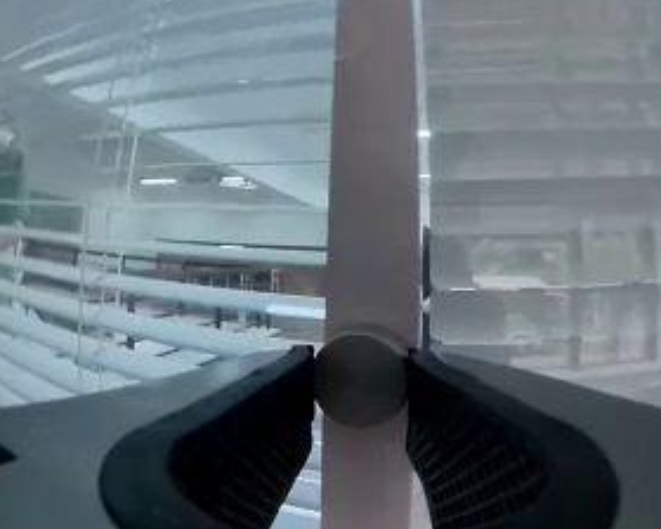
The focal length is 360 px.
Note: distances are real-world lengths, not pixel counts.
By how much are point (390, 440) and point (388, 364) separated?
0.03 meters

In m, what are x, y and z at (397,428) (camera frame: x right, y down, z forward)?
(0.022, 0.056, 0.120)

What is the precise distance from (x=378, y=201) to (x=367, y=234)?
0.01 m

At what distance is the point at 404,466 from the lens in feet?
0.40

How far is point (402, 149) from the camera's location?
0.380 ft

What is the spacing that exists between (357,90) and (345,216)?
0.146ft

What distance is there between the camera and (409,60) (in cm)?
11.0

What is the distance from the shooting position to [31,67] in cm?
22.2

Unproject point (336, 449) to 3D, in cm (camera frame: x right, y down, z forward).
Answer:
(0.1, 6.5, 12.4)

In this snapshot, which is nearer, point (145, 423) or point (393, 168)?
point (145, 423)

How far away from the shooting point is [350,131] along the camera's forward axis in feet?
0.39

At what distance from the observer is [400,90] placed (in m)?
0.11

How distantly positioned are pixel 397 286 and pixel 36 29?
0.36 metres

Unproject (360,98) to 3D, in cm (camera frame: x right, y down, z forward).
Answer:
(1.0, -5.8, 11.4)

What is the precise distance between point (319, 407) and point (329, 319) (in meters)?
0.03

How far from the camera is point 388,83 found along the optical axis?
0.369ft

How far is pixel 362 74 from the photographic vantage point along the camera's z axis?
0.11 meters

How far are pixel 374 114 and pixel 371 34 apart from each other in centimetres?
3.1

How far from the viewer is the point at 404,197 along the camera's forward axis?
11.7cm
